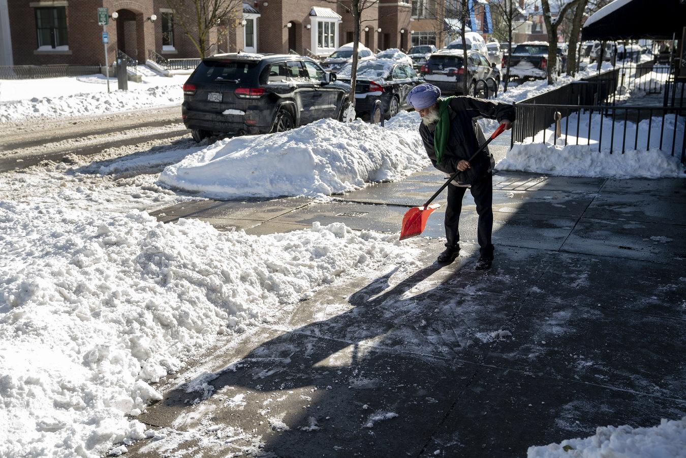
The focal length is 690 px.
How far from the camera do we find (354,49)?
15.6 metres

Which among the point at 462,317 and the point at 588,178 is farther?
the point at 588,178

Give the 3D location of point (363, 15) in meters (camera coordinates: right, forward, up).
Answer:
(1.51, 52.22, 16.09)

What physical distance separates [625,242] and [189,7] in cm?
3420

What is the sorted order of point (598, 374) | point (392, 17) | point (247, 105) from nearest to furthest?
point (598, 374), point (247, 105), point (392, 17)

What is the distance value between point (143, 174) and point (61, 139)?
197 inches

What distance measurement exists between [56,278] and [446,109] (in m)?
3.52

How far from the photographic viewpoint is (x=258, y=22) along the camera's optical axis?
152ft

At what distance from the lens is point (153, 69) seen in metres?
35.1

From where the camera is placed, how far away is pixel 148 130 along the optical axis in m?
16.7

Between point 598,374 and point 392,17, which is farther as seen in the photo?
point 392,17

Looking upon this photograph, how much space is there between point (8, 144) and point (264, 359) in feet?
39.1

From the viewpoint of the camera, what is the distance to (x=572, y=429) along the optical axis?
3.71m

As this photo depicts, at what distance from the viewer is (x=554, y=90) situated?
15.3 metres

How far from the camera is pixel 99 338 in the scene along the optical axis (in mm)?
4469

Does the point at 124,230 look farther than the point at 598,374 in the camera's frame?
Yes

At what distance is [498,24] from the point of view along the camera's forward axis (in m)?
50.0

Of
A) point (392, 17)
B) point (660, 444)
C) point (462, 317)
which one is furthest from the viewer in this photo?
point (392, 17)

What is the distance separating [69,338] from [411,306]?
254cm

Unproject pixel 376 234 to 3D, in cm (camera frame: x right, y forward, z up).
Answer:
(36, 734, -6)

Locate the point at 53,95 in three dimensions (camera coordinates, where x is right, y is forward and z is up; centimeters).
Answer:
(-970, 2322, 445)

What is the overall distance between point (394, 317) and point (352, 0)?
11.5 metres

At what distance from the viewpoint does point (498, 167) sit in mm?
11438
